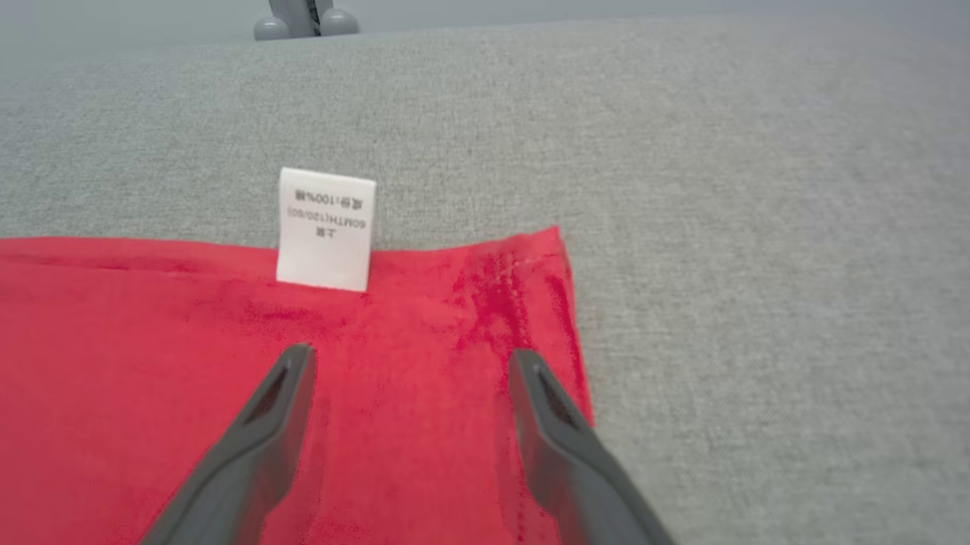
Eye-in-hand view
Is the white label narrow enough to fit in the gripper, which opens to 1 cm? Reply YES or NO.
NO
Direction check: does moving the grey cushion at pixel (790, 176) to the red garment at pixel (22, 372) mean going left or right in the image?
left
The red garment at pixel (22, 372) stays where it is. Does the white label need to be moved left or right to reach it?
left
In the image, to move the white label to the red garment at pixel (22, 372), is the direction down or up?
down
The red garment at pixel (22, 372) is the goal: which vertical direction on screen gets the grey cushion at pixel (790, 176) there?
down
